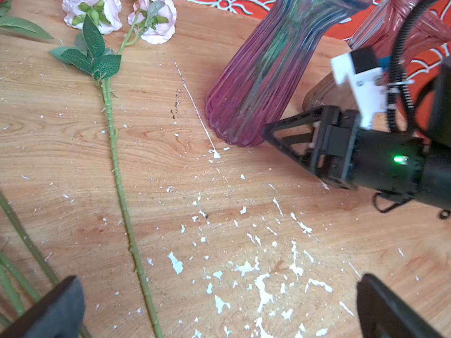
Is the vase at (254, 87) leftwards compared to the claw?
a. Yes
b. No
b
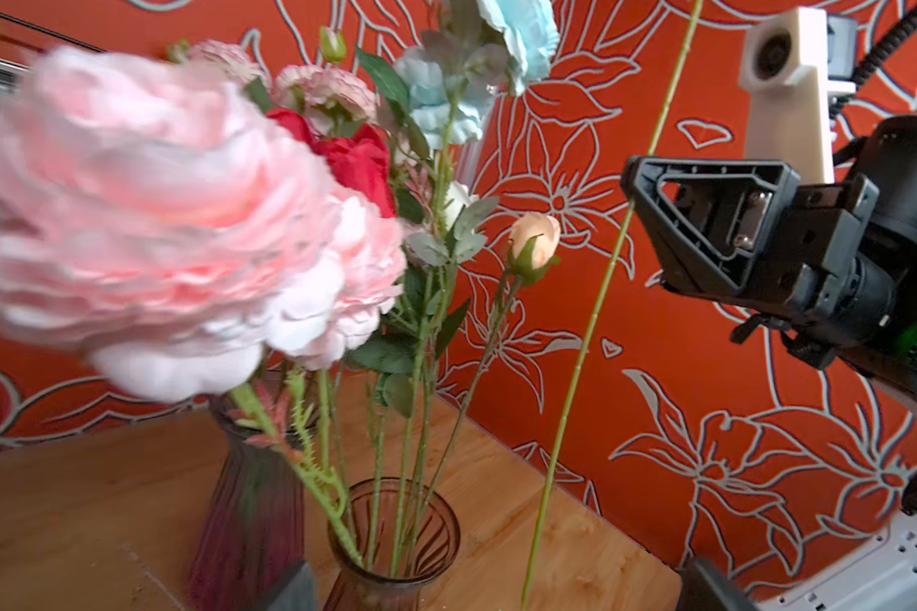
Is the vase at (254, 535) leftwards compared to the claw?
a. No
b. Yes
b
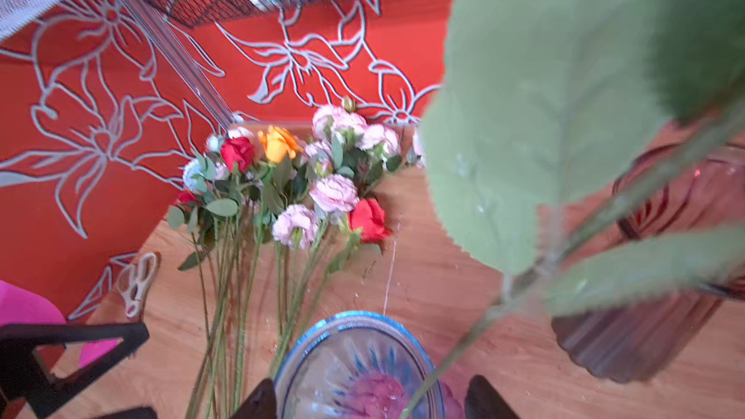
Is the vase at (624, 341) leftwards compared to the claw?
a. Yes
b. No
b
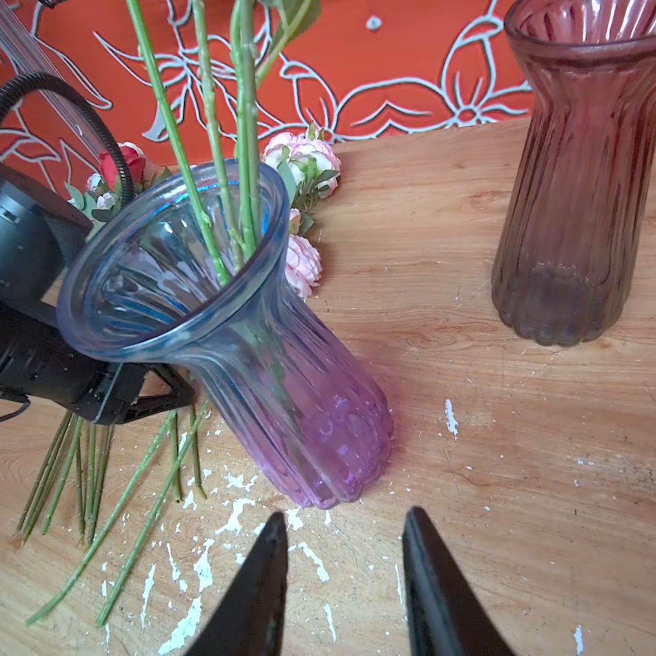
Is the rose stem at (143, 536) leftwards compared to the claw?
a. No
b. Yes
b
